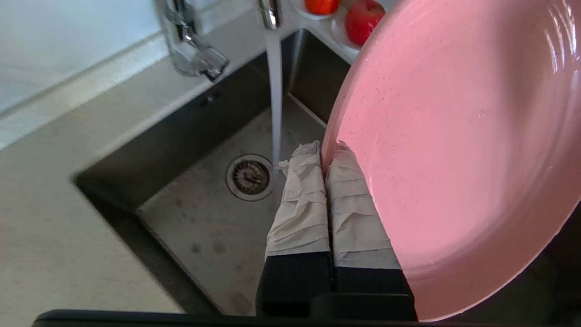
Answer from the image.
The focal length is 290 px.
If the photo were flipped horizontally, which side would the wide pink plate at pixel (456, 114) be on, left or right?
left

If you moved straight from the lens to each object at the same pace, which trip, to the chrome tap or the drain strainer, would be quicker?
the chrome tap

